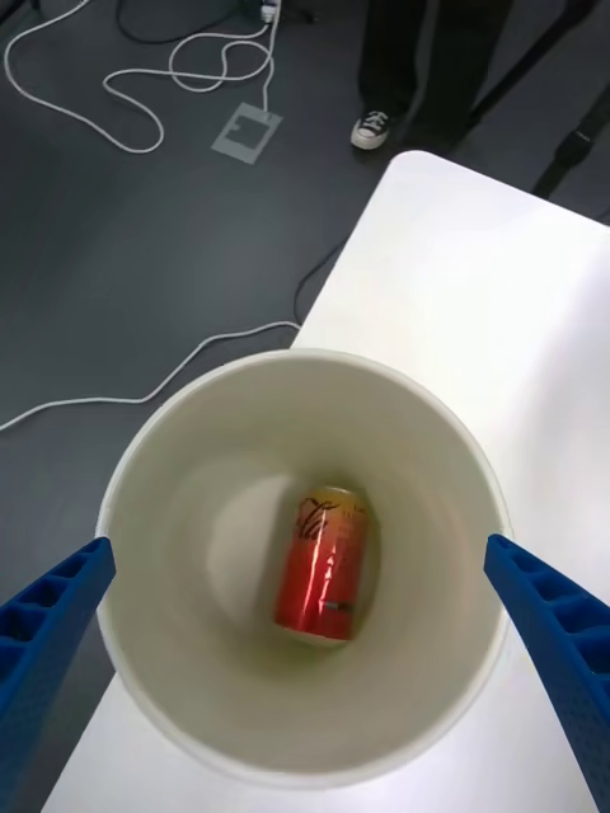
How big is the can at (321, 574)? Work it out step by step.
True size ~ 11.2 cm
Endpoints: (310, 636), (337, 488)
Size in the image = sqrt((337 - 310)**2 + (636 - 488)**2) = 150 px
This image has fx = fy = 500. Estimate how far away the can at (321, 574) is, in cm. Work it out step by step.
Depth = focal length * true size / size in the image = 500 * 11.2 / 150 = 37.3 cm
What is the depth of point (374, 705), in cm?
27.0
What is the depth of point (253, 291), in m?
1.428
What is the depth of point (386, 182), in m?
0.633
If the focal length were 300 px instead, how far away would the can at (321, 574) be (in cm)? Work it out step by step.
Depth = focal length * true size / size in the image = 300 * 11.2 / 150 = 22.4 cm
